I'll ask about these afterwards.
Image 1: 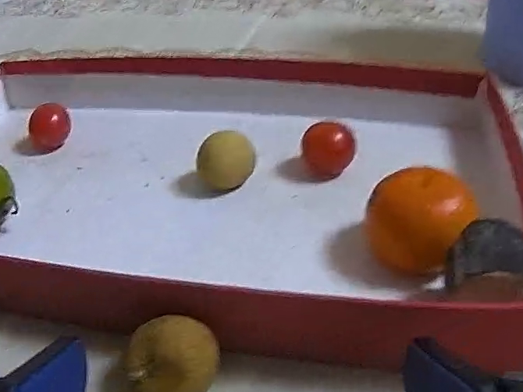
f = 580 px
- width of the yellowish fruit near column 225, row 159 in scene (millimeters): 28
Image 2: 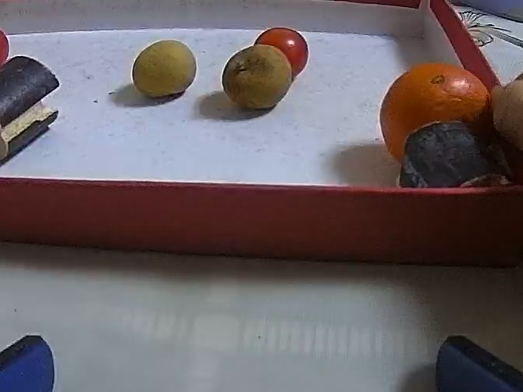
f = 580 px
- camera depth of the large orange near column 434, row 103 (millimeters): 190
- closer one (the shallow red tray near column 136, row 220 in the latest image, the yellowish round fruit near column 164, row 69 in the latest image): shallow red tray
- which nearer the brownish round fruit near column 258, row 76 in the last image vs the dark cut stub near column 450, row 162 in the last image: dark cut stub
